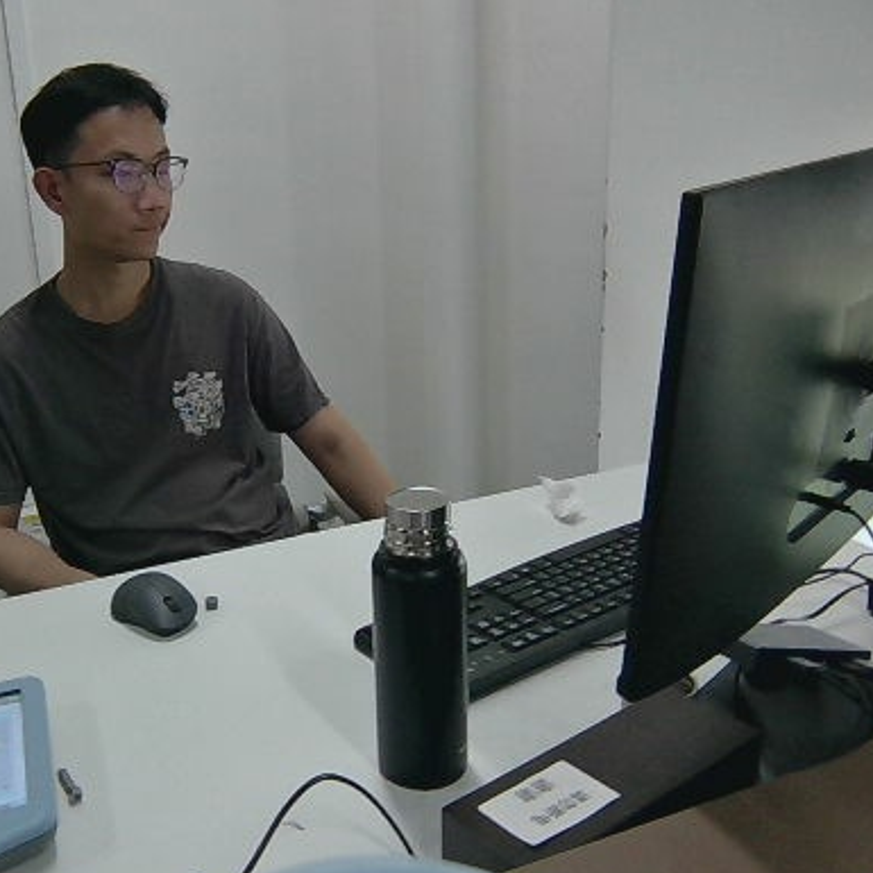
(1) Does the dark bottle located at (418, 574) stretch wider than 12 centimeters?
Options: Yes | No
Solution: No
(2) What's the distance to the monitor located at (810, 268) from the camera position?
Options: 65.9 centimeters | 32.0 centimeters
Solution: 65.9 centimeters
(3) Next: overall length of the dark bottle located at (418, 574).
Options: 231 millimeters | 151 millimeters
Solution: 231 millimeters
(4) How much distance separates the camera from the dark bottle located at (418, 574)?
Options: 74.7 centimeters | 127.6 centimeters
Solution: 74.7 centimeters
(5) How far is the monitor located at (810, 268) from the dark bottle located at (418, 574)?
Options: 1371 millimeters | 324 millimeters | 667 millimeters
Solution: 324 millimeters
